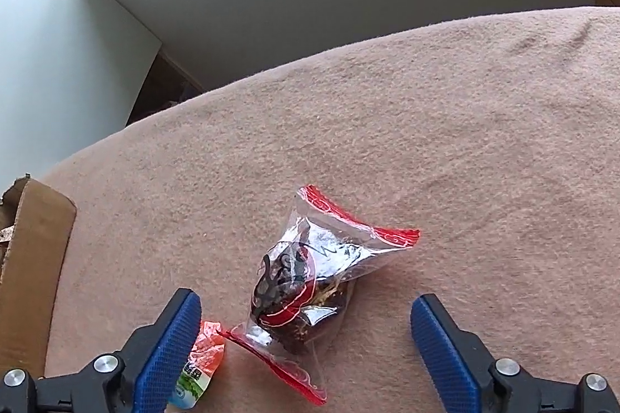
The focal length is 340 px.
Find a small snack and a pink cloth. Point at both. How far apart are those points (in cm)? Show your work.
Small snack: pixel (301, 295), depth ≈ 11.7 cm
Pink cloth: pixel (564, 157), depth ≈ 11.1 cm
Gap in the image plane ≈ 12.2 cm
Depth gap = 11.7 − 11.1 = 0.6 cm
Total distance = √(gap in the image plane² + depth gap²) = √(12.2² + 0.6²) = 12.2 cm
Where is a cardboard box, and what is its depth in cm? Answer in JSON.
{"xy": [39, 215], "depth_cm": 25.4}
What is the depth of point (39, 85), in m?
0.434
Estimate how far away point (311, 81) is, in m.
0.196
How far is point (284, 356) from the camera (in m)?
0.120
